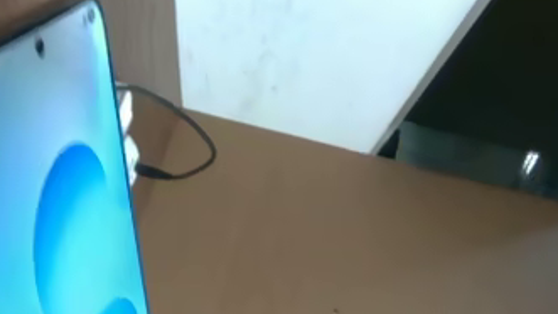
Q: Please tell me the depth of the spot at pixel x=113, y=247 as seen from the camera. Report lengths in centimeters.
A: 14.1 centimeters
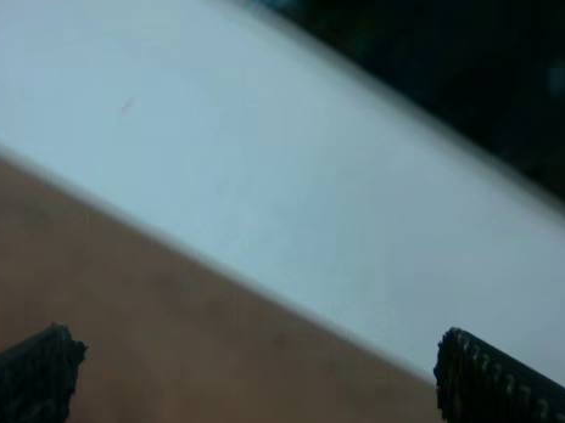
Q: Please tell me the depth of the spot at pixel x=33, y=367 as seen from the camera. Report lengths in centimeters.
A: 7.6 centimeters
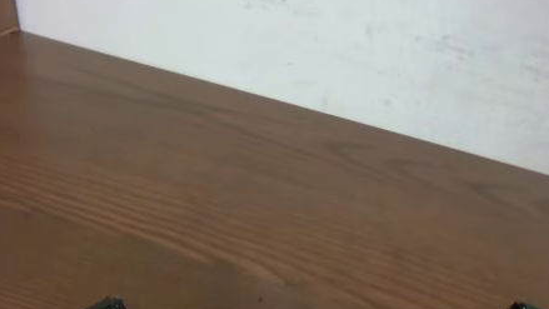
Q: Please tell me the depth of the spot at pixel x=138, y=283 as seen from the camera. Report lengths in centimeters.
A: 29.9 centimeters
